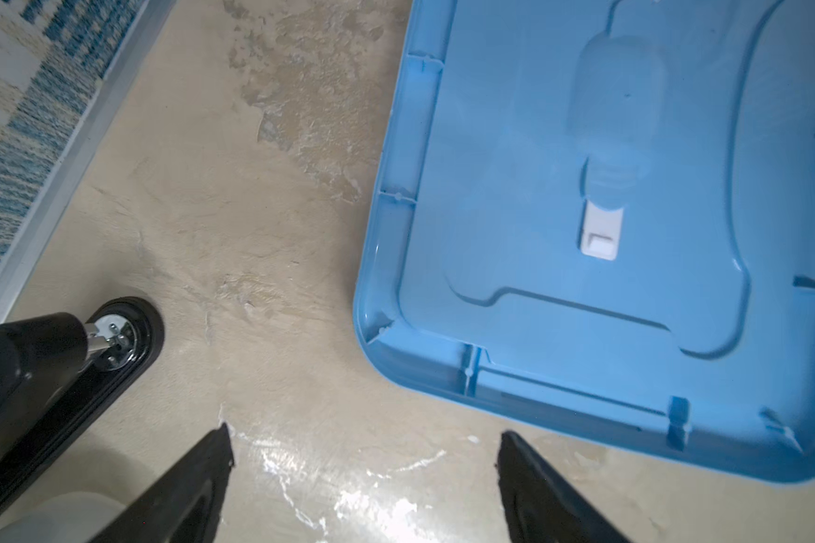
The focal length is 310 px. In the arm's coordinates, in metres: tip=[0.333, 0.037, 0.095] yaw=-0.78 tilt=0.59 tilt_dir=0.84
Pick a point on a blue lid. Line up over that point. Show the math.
Blue lid: pixel (594, 287)
Spot straight below the gripper: (365, 387)
Error right in the picture ≈ 0.123 m
Error up in the picture ≈ 0.051 m
Picture right, in the arm's axes = (cos(yaw), sin(yaw)) = (cos(-0.78), sin(-0.78)) = (0.711, -0.703)
Picture up, in the arm's axes = (-sin(yaw), cos(yaw)) = (0.703, 0.711)
Move = error right * picture right + error up * picture up = 0.123 * (0.711, -0.703) + 0.051 * (0.703, 0.711) = (0.123, -0.050) m
Target = tip + move = (0.333, 0.037) + (0.123, -0.050) = (0.456, -0.013) m
Distance to move = sqrt(0.123^2 + (-0.050)^2) = 0.133 m
Lined up before moving (within 0.02 m)? 0.133 >= 0.02, so no
